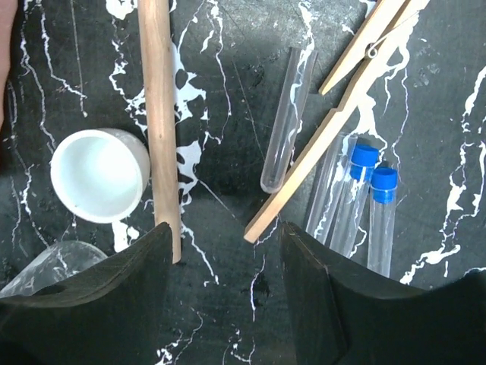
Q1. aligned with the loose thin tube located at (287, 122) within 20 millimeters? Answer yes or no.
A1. no

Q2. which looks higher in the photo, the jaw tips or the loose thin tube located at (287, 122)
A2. the loose thin tube located at (287, 122)

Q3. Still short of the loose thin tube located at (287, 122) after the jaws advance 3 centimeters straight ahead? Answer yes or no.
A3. yes

